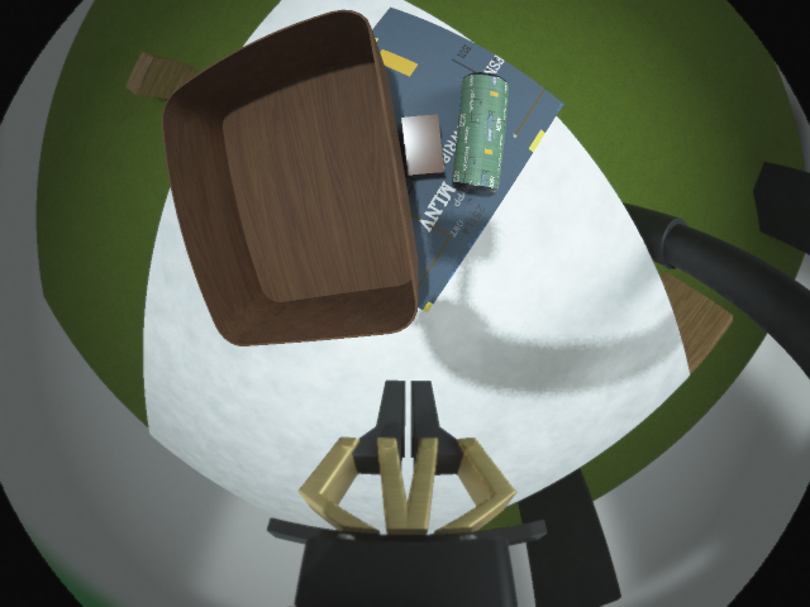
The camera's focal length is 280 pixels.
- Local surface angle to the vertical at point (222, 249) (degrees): 0 deg
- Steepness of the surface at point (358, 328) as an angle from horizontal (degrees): 90 deg
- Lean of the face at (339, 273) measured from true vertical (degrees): 90 deg
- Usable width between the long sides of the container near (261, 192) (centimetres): 23.5 cm
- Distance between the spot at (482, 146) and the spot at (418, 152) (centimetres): 6.8 cm
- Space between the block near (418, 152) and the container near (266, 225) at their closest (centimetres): 0.5 cm
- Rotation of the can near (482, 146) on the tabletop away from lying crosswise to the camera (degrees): 85 deg
